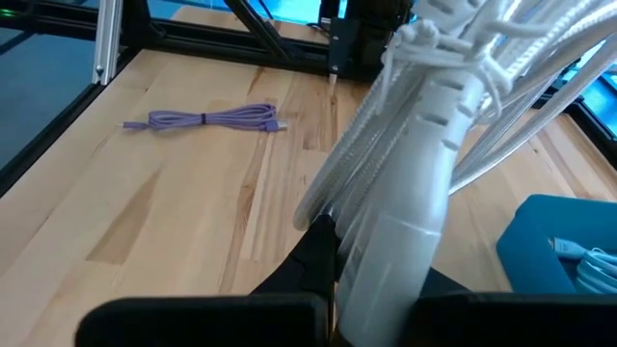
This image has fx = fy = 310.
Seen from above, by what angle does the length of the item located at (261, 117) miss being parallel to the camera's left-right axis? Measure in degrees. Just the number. 7
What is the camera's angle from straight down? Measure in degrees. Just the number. 43
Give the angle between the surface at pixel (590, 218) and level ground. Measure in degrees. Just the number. 81
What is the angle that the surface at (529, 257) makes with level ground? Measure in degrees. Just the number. 86
